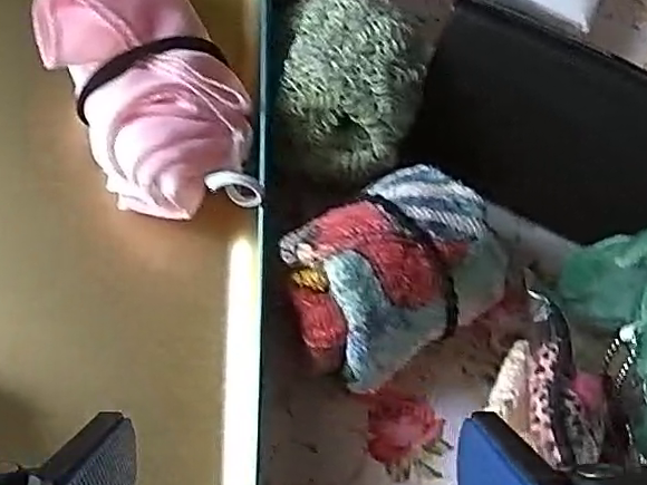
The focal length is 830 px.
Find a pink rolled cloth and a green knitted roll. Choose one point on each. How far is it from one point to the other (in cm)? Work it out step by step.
Pink rolled cloth: at (141, 93), depth ≈ 23.0 cm
Green knitted roll: at (349, 76), depth ≈ 24.7 cm
Gap across the image ≈ 6.0 cm
Depth gap = 24.7 − 23.0 = 1.7 cm
Straight-line distance = √(gap across the image² + depth gap²) = √(6.0² + 1.7²) = 6.2 cm
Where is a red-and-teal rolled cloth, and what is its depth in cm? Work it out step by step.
Location: (392, 278)
Opposite edges: (299, 335), (487, 203)
Span in pixels = √((487 − 299)² + (335 − 203)²) = 230 px
True span ≈ 6.7 cm
Depth = focal length × true span / span in pixels = 830 × 6.7 / 230 = 24.2 cm
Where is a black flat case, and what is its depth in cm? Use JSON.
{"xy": [617, 146], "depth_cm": 26.0}
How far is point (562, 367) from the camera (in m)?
0.226
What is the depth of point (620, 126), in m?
0.256
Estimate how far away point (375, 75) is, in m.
0.249
